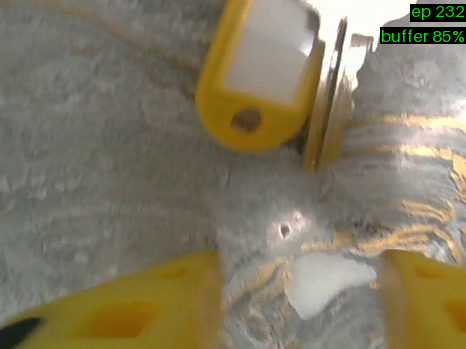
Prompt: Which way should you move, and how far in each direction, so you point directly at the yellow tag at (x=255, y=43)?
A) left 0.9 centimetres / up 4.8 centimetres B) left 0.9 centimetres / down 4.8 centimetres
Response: A

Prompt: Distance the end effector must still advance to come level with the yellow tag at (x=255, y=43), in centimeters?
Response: 1.0 centimetres.

